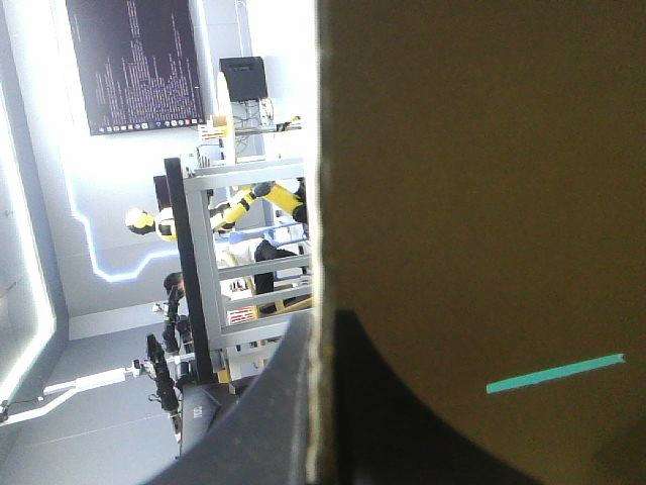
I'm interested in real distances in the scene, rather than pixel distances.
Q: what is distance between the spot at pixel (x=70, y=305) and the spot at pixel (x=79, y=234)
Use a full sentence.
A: The spot at pixel (x=79, y=234) lies at a distance from the spot at pixel (x=70, y=305) of about 0.66 m.
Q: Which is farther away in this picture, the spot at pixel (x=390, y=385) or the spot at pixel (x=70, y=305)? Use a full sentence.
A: Ranking the spot at pixel (x=390, y=385) and the spot at pixel (x=70, y=305) by depth, the farther comes out as the spot at pixel (x=70, y=305).
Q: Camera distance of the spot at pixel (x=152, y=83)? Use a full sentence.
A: From the lens, the spot at pixel (x=152, y=83) is about 4.26 m away.
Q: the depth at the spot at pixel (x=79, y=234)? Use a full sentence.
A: The range from the camera to the spot at pixel (x=79, y=234) is 4.41 m.
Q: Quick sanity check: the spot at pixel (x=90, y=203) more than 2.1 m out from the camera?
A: yes
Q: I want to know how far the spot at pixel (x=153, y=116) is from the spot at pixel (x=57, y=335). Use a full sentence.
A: Between the spot at pixel (x=153, y=116) and the spot at pixel (x=57, y=335), the distance is 2.07 m.
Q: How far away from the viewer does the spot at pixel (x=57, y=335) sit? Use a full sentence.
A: The distance between the lens and the spot at pixel (x=57, y=335) is 4.35 m.
